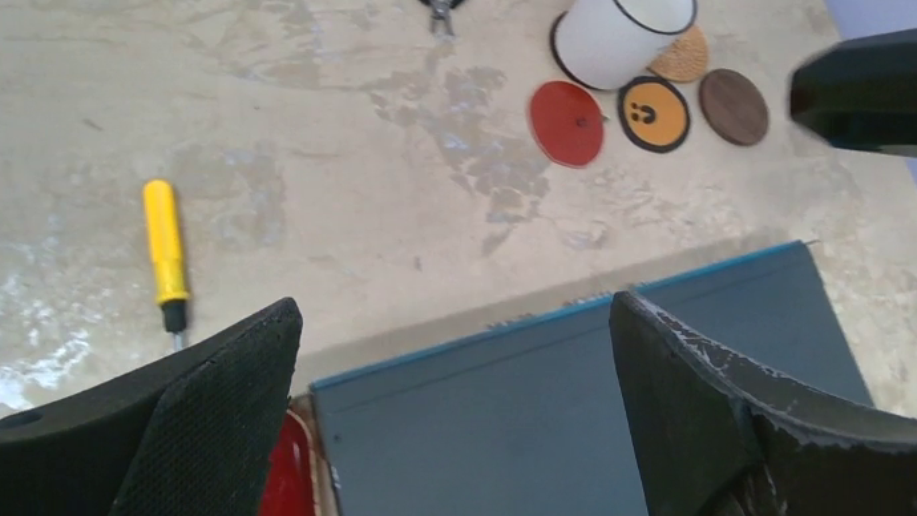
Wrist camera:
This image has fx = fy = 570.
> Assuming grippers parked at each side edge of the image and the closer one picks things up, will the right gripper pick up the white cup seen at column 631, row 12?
yes
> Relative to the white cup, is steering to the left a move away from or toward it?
away from
